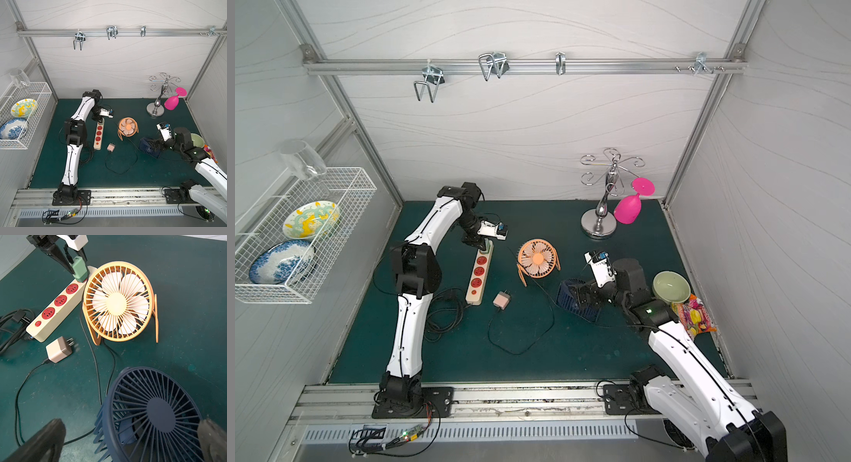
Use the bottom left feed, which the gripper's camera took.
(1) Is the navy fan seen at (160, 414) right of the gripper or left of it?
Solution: right
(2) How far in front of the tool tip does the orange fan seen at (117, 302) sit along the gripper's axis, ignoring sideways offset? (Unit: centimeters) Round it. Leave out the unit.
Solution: 21
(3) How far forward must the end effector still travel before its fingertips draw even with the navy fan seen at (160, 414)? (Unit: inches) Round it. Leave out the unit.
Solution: 2
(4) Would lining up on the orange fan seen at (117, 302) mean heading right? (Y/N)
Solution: N.
